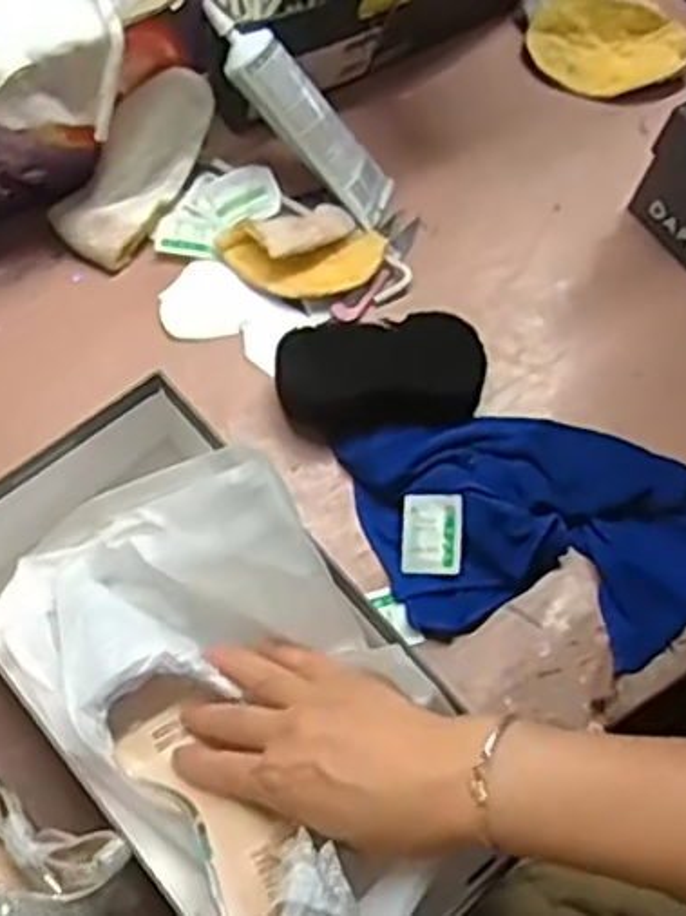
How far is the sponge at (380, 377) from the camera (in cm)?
63.8
